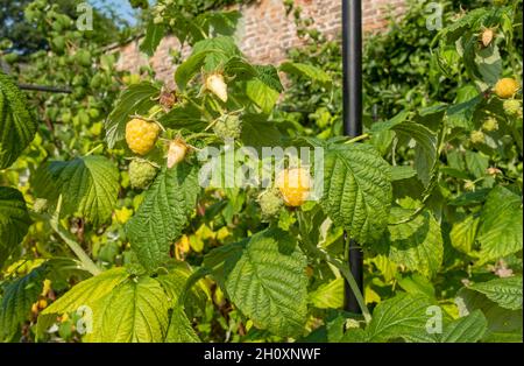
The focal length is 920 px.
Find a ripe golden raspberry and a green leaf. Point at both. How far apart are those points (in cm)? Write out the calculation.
Ripe golden raspberry: pixel (295, 185), depth ≈ 48.4 cm
Green leaf: pixel (270, 282), depth ≈ 50.1 cm
Difference in the image plane ≈ 5.4 cm
Depth difference = 50.1 − 48.4 = 1.7 cm
Distance = √(difference in the image plane² + depth difference²) = √(5.4² + 1.7²) = 5.7 cm
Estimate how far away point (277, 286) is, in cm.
50.0
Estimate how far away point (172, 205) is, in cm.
50.4
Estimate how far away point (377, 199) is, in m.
0.496
